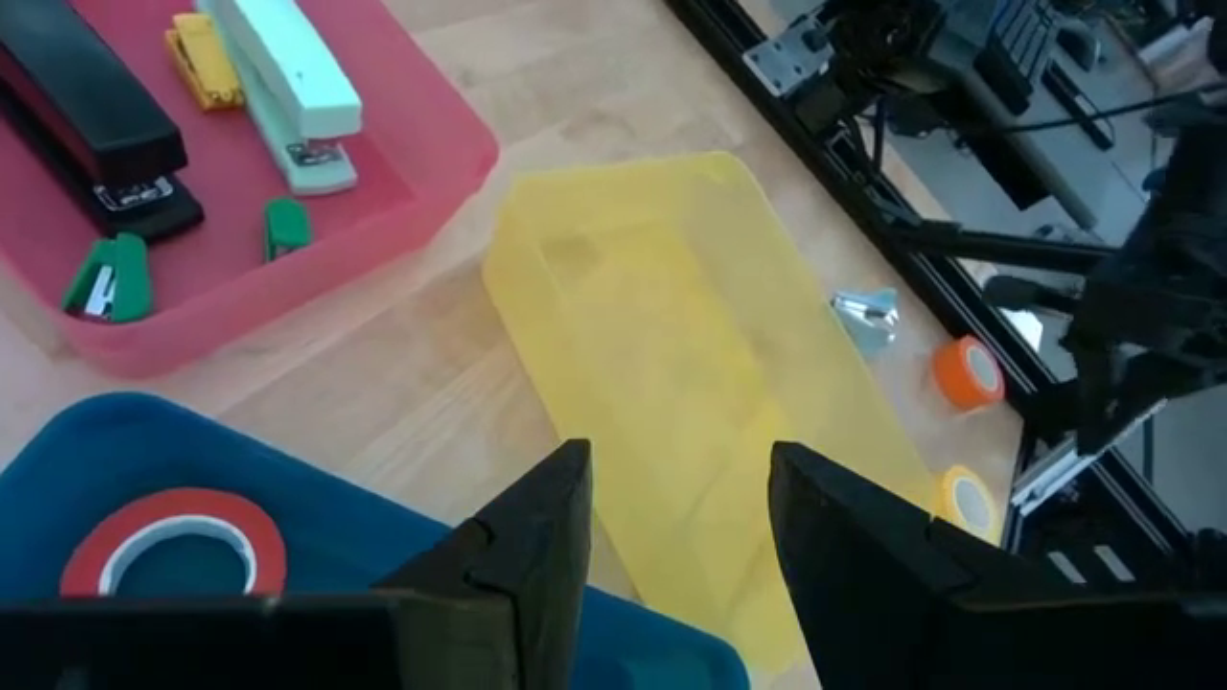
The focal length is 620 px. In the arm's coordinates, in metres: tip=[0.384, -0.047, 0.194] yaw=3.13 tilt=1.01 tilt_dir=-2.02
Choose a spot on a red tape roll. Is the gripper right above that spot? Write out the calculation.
Red tape roll: pixel (173, 541)
Going straight down, the gripper lands at: (375, 600)
Gap right in the picture ≈ -0.076 m
Gap up in the picture ≈ 0.015 m
Picture right, in the arm's axes = (cos(yaw), sin(yaw)) = (cos(3.13), sin(3.13)) = (-1.000, 0.012)
Picture up, in the arm's axes = (-sin(yaw), cos(yaw)) = (-0.012, -1.000)
Move = gap right · picture right + gap up · picture up = -0.076 · (-1.000, 0.012) + 0.015 · (-0.012, -1.000) = (0.076, -0.016) m
Target = tip + move = (0.384, -0.047) + (0.076, -0.016) = (0.460, -0.063) m
Length of the move = √(0.076² + (-0.016)²) = 0.078 m
Lined up (within 0.02 m)? 0.078 ≥ 0.02, so no
